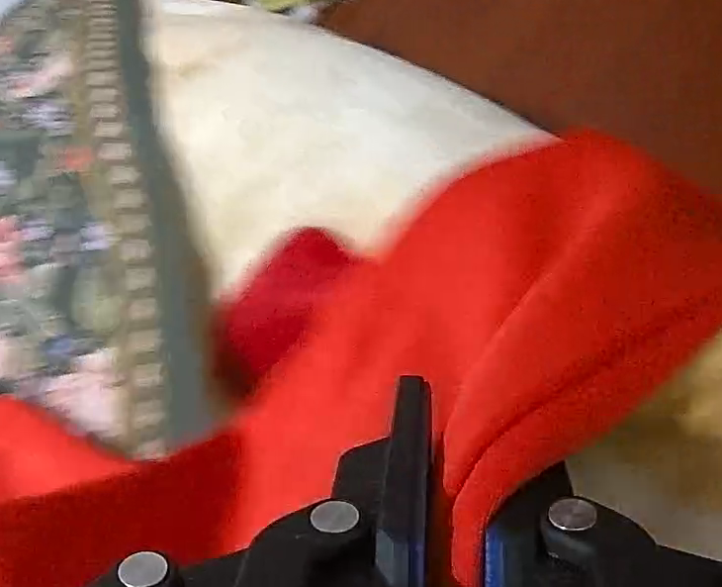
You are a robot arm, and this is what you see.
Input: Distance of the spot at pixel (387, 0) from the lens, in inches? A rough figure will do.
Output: Roughly 40 inches.
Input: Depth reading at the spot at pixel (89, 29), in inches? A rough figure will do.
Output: Roughly 18 inches.
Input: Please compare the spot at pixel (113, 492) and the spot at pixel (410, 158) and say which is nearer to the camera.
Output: The spot at pixel (113, 492).
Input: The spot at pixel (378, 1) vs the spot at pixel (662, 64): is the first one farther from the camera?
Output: Yes.
